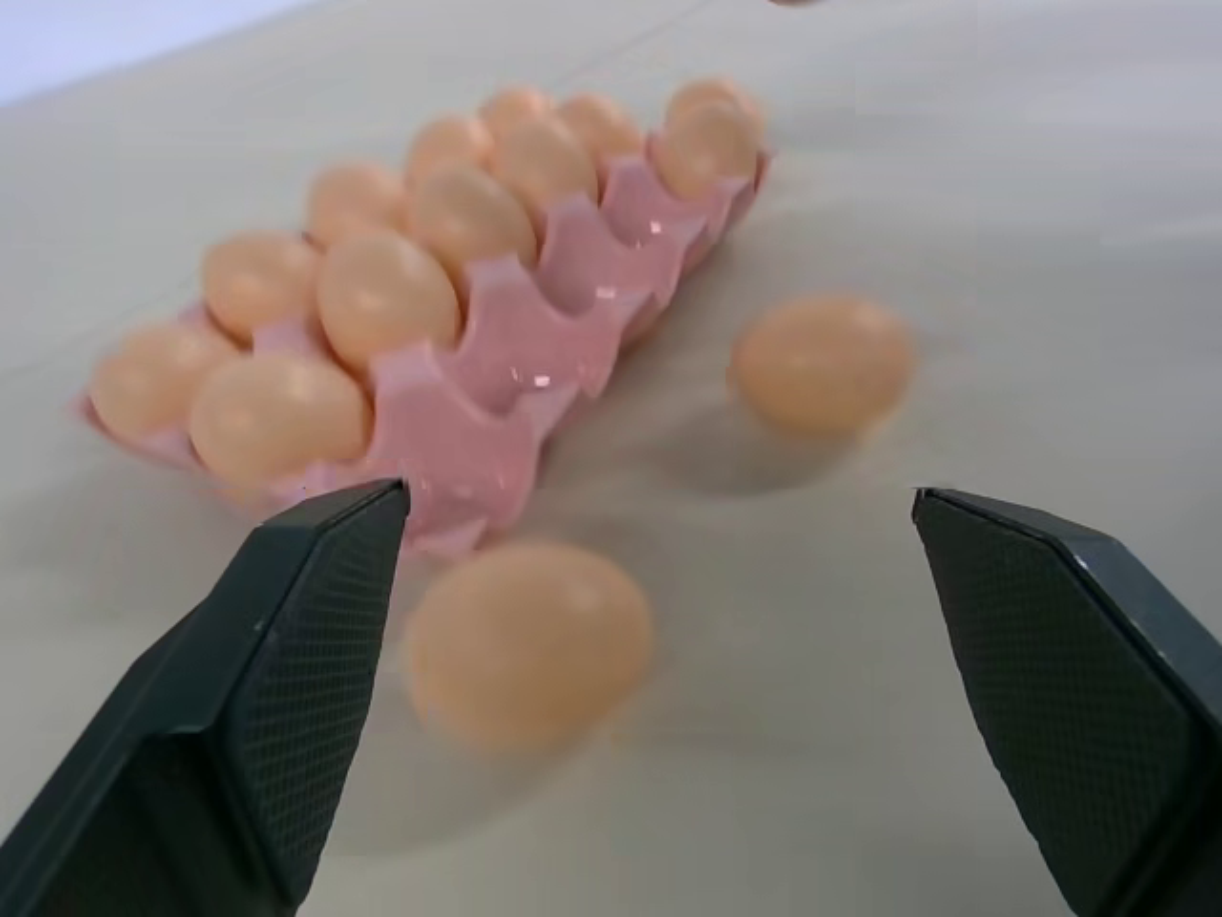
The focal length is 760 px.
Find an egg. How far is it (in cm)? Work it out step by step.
Pixel: (825, 363)
Edges: (732, 365), (913, 365)
Span in pixels = 913 - 732 = 181 px
Actual span ~ 4.7 cm
Distance from the camera = focal length * actual span / span in pixels = 760 * 4.7 / 181 = 19.7 cm
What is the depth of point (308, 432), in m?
0.167
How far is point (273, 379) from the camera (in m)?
0.166
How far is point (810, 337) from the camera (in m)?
0.193
